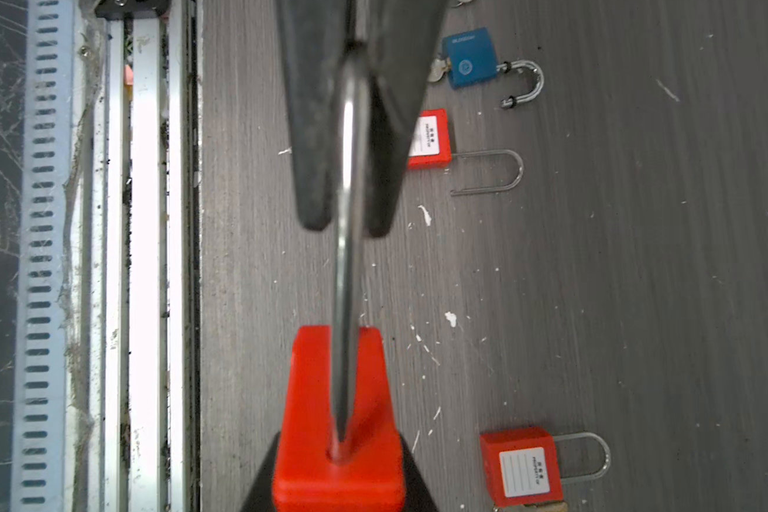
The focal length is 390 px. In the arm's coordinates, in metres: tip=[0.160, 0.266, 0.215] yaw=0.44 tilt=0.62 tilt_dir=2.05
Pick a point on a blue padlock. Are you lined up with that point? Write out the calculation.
Blue padlock: at (469, 51)
Spot straight below the gripper: (334, 449)
Offset right in the picture ≈ 0.100 m
Offset up in the picture ≈ 0.206 m
Picture right, in the arm's axes = (cos(yaw), sin(yaw)) = (cos(0.44), sin(0.44)) = (0.905, 0.426)
Picture up, in the arm's axes = (-sin(yaw), cos(yaw)) = (-0.426, 0.905)
Move = offset right × picture right + offset up × picture up = 0.100 × (0.905, 0.426) + 0.206 × (-0.426, 0.905) = (0.003, 0.229) m
Goal = tip + move = (0.160, 0.266) + (0.003, 0.229) = (0.163, 0.495) m
Distance to move = √(0.003² + 0.229²) = 0.229 m
Lined up (within 0.02 m)? 0.229 ≥ 0.02, so no
